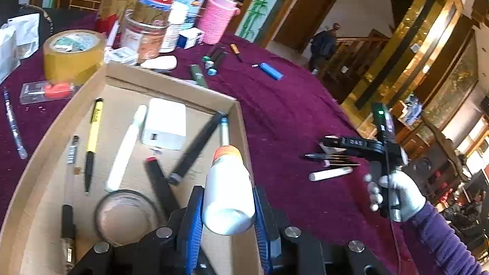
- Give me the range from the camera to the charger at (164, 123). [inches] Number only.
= 9.2
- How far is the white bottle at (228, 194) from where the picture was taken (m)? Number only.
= 0.102
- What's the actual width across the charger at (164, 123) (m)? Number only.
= 0.048
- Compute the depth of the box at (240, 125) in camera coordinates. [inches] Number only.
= 10.9
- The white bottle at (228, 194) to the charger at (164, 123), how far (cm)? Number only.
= 15.7
